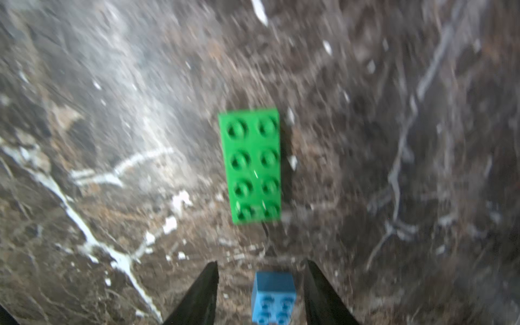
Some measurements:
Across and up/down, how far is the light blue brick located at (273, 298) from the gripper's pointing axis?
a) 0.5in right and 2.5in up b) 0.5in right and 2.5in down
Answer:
b
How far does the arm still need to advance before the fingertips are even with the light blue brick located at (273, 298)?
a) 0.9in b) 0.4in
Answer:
a
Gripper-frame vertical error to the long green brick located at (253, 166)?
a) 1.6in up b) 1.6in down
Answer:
a
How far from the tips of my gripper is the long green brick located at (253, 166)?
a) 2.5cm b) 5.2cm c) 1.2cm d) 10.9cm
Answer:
b
